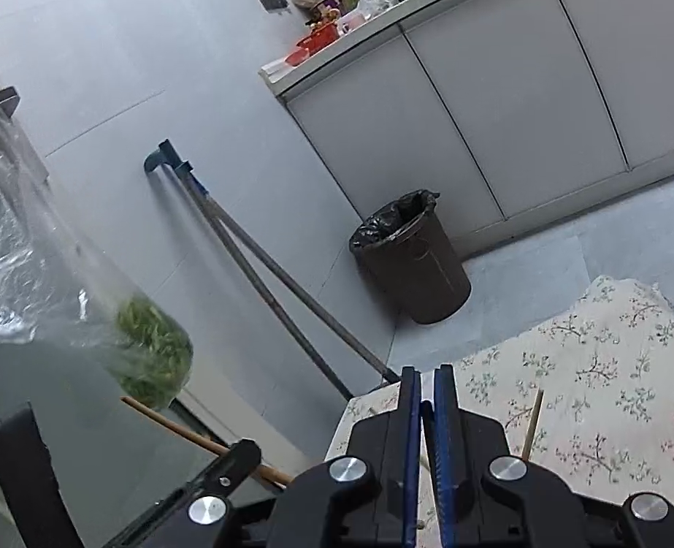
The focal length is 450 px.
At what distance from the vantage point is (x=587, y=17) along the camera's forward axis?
33.55 inches

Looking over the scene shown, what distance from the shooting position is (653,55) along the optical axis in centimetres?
83.8

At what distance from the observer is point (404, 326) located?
51.53 inches

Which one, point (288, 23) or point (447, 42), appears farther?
point (288, 23)

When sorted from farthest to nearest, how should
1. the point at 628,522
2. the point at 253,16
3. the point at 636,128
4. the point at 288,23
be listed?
the point at 288,23, the point at 253,16, the point at 636,128, the point at 628,522

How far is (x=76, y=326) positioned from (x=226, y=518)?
0.370 m

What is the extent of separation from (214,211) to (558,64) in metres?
0.892

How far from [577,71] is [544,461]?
97.2cm

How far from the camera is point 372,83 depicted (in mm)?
1137

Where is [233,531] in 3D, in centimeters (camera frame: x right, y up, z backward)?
(-2.0, -4.5, -6.9)

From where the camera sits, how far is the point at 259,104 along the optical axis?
1143 millimetres

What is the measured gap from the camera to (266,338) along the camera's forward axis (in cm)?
89.7

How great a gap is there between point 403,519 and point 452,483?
1.2 centimetres

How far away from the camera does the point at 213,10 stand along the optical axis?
3.565 ft

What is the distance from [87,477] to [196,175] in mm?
622

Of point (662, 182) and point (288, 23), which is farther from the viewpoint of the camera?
point (288, 23)

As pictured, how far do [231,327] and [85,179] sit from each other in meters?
0.380

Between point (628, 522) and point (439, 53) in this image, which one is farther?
point (439, 53)

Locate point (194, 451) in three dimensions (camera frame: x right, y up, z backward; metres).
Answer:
(-0.199, -0.232, -0.551)

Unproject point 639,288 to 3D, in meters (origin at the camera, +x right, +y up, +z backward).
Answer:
(0.426, -0.021, -0.535)

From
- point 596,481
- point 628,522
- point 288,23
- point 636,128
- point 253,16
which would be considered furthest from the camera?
point 288,23

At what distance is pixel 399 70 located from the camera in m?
1.094

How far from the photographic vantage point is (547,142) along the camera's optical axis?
1.085 meters
